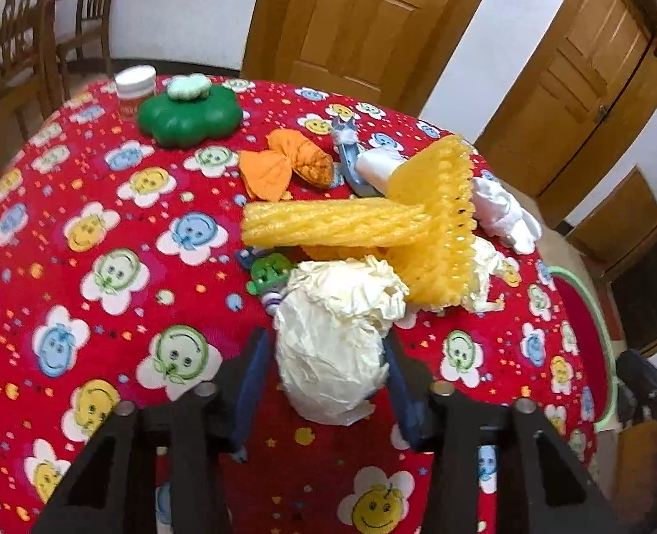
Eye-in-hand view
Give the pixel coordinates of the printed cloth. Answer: (111,279)
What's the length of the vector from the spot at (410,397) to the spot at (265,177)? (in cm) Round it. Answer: 15
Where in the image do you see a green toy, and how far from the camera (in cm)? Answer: (268,271), 14 cm
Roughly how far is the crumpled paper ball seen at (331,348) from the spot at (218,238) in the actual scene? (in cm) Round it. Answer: 10
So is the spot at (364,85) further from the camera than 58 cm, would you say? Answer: Yes
